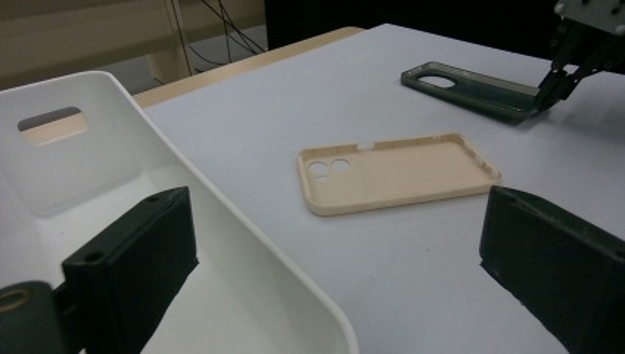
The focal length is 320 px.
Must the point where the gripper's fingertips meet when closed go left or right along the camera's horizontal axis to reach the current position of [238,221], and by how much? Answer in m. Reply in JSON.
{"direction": "left", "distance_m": 0.040}

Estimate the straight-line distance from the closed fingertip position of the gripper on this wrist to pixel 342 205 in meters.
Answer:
0.137

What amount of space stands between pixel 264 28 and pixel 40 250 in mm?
1928

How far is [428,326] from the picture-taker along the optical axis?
18.4 centimetres

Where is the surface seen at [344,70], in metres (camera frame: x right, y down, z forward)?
(0.048, -0.161, 0.479)

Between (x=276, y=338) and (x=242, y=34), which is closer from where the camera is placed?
(x=276, y=338)

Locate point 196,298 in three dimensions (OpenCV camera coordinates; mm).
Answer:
(-72, 75, 198)

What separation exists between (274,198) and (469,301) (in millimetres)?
158

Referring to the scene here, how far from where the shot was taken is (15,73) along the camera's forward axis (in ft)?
4.151

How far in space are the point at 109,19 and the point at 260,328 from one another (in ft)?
5.397

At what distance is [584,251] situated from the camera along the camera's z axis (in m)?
0.065

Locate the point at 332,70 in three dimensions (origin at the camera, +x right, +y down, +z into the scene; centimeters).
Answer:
(3.0, -16.1, 47.9)

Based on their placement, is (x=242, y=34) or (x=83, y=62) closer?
(x=83, y=62)

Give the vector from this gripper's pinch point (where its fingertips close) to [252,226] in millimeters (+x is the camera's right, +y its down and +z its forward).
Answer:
(-33, 11, 11)

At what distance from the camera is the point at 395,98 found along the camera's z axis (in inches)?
16.13

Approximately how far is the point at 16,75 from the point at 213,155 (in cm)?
149.7

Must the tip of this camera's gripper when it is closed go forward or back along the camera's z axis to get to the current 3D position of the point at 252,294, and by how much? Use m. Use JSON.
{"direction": "forward", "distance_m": 0.054}

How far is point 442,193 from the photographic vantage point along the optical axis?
0.263 metres

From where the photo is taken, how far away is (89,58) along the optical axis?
1396mm

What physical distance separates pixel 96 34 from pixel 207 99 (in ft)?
4.418

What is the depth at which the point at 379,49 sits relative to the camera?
54.3 centimetres

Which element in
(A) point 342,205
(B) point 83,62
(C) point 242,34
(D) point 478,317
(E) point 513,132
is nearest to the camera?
(D) point 478,317

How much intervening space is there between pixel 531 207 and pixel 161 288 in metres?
0.092

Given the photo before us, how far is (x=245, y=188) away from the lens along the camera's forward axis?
27.8 cm

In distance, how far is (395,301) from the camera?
0.197 metres

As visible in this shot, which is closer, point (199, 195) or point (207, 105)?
point (199, 195)

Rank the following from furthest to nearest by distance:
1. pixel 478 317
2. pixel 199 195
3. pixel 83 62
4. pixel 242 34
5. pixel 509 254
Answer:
pixel 242 34, pixel 83 62, pixel 478 317, pixel 199 195, pixel 509 254
